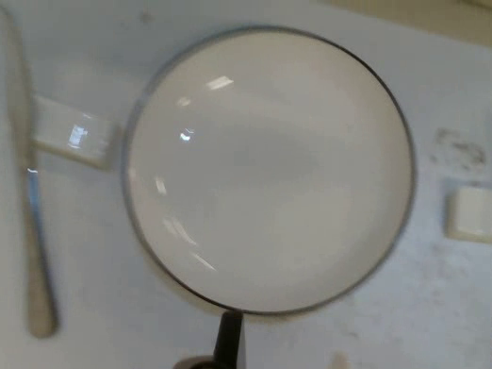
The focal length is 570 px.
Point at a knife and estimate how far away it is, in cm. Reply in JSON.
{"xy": [42, 323], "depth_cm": 37.6}
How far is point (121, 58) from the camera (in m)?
0.404
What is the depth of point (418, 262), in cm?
37.3
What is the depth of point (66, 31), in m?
0.409
